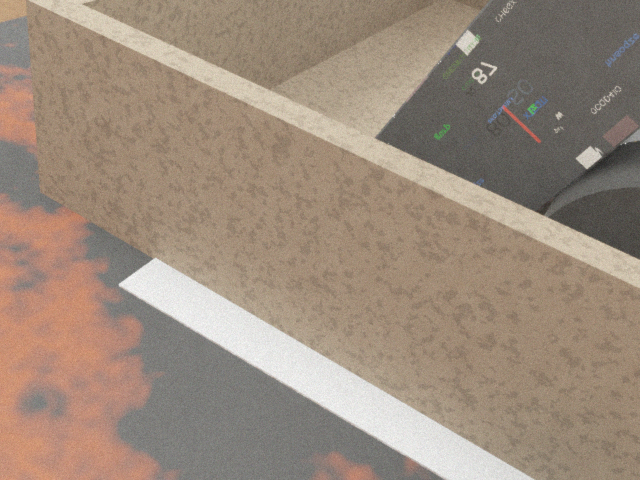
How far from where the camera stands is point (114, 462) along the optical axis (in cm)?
18.1

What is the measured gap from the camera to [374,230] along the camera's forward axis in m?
0.189

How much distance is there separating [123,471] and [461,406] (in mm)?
97

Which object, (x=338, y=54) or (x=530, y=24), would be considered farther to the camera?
(x=338, y=54)

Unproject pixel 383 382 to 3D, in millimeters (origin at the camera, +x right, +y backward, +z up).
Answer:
(20, -214, -45)

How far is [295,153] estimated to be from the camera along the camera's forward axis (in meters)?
0.190

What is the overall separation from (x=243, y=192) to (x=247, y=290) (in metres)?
0.037

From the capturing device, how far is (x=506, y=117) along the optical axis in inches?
8.74

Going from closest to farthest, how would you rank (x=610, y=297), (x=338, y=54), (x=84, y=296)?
(x=610, y=297) < (x=84, y=296) < (x=338, y=54)

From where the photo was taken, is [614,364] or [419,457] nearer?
[614,364]

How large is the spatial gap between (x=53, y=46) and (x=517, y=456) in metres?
0.192

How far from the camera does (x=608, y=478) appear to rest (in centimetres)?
18.7

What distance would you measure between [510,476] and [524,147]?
0.102 meters

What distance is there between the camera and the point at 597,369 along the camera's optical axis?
0.173 metres

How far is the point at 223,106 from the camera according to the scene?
0.196m

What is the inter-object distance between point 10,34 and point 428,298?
0.935ft

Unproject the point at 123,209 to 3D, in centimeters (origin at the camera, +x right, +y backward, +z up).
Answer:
(-6.9, -24.1, 1.1)

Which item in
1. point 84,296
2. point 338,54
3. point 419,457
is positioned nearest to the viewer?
point 419,457

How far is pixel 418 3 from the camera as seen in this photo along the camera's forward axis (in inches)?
19.53

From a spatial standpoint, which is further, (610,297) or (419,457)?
(419,457)

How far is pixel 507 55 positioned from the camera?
213mm

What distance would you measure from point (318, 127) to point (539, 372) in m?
0.089

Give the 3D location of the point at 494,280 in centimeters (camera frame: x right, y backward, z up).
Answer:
(4.5, -17.6, -1.0)
